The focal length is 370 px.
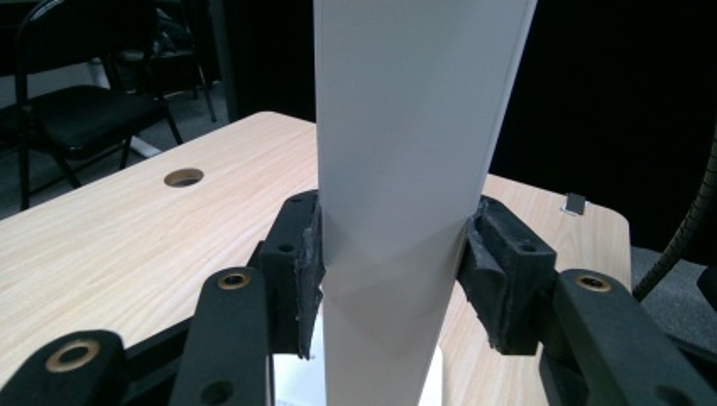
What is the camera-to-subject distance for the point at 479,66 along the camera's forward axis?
0.073 metres

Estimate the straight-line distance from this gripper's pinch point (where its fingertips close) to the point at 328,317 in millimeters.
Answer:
38

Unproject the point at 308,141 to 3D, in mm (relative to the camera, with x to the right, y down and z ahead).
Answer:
(-80, -100, 588)

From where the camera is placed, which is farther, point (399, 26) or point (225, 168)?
point (225, 168)

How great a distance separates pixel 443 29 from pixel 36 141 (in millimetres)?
1315

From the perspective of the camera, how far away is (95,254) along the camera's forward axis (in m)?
0.362

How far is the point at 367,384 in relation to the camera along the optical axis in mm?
155

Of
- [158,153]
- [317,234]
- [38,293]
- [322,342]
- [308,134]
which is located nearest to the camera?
[317,234]

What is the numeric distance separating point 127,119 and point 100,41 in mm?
227

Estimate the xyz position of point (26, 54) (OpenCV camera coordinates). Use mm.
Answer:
(-805, -360, 885)

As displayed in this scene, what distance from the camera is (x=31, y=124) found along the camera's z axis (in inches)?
37.56

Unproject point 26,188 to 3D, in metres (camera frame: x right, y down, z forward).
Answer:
(-1.034, -0.047, 1.134)

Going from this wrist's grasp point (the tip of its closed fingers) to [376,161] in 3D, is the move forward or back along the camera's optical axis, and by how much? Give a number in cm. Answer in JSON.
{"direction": "back", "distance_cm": 2.8}

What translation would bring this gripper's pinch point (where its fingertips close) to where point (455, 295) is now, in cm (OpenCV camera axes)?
(8.0, 7.7, 22.4)

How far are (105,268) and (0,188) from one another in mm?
1725

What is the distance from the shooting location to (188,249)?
1.225 ft

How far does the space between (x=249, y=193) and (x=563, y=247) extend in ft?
1.216

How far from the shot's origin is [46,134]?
0.993 meters

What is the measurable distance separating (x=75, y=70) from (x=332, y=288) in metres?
2.124

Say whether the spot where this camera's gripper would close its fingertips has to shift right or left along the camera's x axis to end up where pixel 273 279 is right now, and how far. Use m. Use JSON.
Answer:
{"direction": "left", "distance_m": 0.027}

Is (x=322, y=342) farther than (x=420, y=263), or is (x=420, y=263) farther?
(x=322, y=342)

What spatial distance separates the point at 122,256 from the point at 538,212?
18.38 inches

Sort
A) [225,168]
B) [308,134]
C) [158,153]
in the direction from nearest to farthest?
[225,168], [308,134], [158,153]

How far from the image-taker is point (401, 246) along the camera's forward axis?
0.097 meters

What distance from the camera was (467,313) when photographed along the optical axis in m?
0.323

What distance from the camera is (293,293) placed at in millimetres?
75

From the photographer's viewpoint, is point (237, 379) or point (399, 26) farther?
point (399, 26)
